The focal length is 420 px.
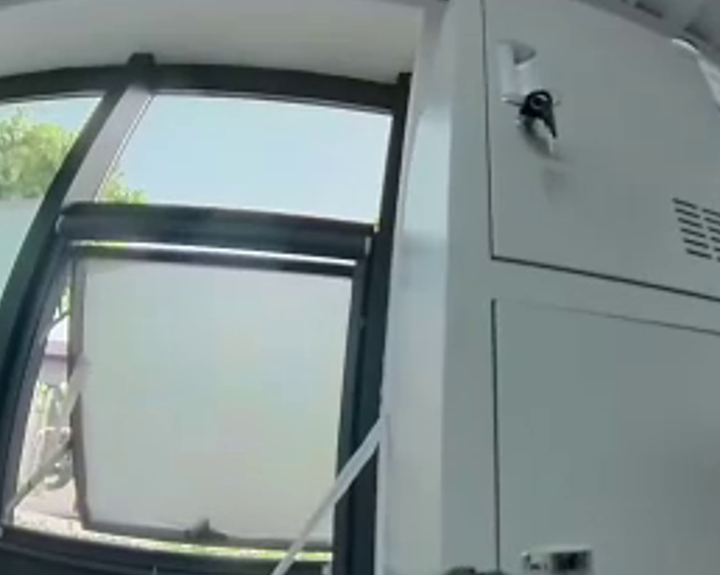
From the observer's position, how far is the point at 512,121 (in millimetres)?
328

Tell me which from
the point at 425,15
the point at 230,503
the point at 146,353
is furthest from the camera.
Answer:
the point at 425,15

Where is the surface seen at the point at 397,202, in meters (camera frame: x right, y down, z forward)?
(0.094, -0.225, 1.122)

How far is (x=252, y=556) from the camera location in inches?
34.66

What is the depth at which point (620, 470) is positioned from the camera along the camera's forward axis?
0.195m

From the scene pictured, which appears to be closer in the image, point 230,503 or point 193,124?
point 230,503

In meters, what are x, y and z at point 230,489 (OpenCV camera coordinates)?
(-0.331, 0.468, 0.959)

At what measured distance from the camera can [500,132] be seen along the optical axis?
0.320m

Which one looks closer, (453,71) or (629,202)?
(629,202)

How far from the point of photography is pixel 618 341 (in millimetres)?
235

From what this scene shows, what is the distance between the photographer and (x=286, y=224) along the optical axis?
111.3 cm

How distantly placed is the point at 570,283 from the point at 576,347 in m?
0.047

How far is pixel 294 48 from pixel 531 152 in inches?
53.72

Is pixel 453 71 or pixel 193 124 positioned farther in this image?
pixel 193 124

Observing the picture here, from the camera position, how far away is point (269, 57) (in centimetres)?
146.1

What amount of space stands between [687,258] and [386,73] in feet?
4.595

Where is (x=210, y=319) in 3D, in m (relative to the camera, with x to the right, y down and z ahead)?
(-0.392, 0.077, 1.129)

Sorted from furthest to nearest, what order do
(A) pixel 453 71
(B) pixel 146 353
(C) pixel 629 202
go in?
(B) pixel 146 353
(A) pixel 453 71
(C) pixel 629 202

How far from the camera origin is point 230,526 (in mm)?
923

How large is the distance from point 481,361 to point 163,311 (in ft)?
3.570

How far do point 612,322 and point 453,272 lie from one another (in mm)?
112

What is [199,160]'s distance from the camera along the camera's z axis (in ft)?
4.491

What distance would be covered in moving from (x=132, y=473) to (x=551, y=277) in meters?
1.105
